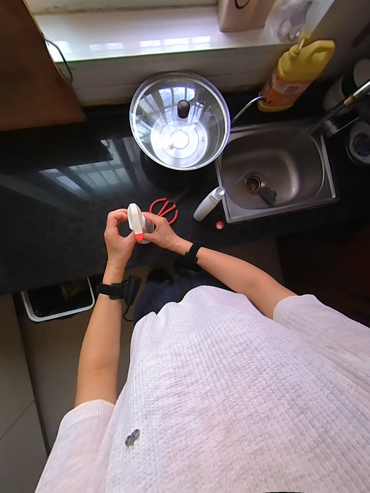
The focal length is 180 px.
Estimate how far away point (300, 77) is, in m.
0.560
